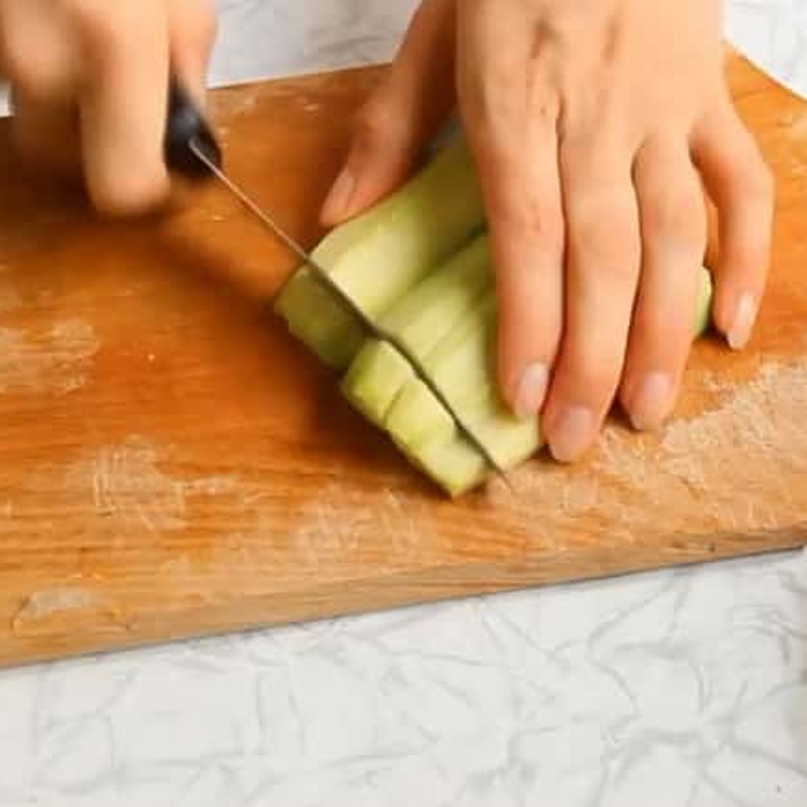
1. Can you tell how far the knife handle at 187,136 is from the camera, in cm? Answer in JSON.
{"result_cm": 65.7}
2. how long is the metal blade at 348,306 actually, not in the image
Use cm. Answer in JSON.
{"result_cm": 11.6}
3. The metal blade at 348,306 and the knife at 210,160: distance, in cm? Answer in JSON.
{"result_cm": 5.1}
